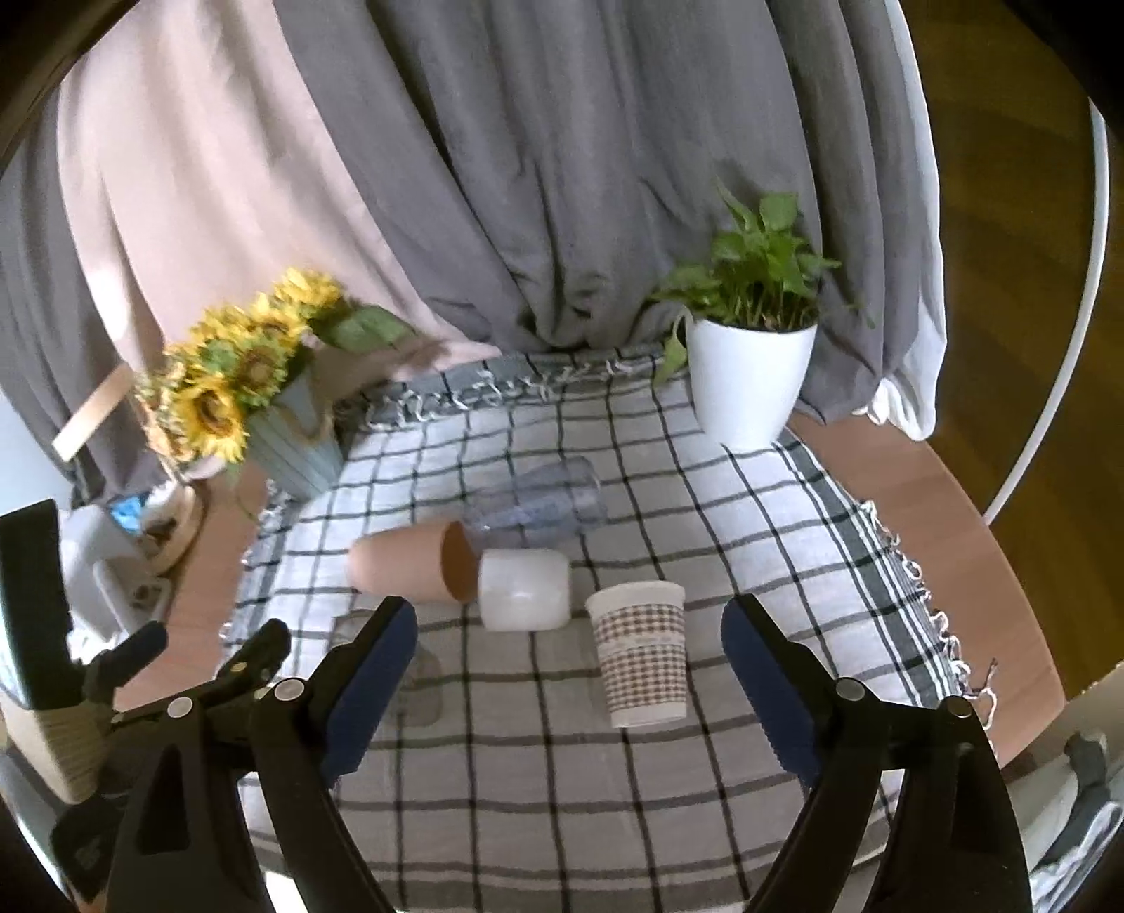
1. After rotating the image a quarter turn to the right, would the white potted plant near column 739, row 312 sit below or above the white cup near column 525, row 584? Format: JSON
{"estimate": "below"}
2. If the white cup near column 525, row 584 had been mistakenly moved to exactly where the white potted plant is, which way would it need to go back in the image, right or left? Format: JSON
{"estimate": "left"}
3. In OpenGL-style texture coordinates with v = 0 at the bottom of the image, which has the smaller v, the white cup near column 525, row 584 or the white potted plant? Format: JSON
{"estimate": "the white cup"}
